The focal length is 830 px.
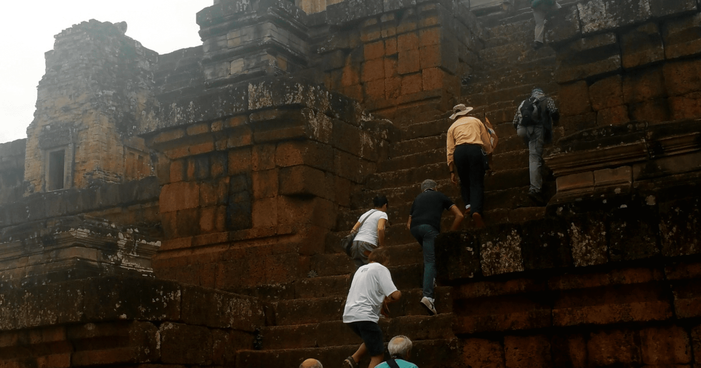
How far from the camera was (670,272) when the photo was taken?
5344 millimetres

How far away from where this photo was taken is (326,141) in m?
10.8

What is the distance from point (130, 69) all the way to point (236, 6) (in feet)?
16.9

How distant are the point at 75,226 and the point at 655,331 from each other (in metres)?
6.11

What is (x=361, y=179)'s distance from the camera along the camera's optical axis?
11.4 metres

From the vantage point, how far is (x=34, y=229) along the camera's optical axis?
9594 mm

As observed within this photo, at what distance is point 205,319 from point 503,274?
3217 mm

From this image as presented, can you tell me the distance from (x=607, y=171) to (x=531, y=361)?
2013 millimetres

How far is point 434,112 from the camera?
13266 millimetres

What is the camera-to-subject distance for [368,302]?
673 cm

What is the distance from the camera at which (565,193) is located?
697 cm

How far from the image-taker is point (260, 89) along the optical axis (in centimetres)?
1059

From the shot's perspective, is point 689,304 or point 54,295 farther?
point 54,295

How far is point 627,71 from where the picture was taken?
30.4ft

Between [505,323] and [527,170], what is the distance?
422 cm

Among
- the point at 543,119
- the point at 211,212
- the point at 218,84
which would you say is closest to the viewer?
the point at 543,119

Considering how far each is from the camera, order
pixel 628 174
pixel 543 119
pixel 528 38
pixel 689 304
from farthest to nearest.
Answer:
pixel 528 38
pixel 543 119
pixel 628 174
pixel 689 304

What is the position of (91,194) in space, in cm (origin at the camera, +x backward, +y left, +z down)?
(-1420, 443, 18)

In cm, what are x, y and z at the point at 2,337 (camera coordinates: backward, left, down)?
(-774, 325, 143)

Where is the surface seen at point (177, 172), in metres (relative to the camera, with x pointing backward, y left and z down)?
(-11.34, 2.37, -0.16)

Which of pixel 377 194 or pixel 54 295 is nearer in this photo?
pixel 54 295

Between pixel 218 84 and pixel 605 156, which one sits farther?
pixel 218 84

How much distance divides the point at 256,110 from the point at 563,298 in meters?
5.87
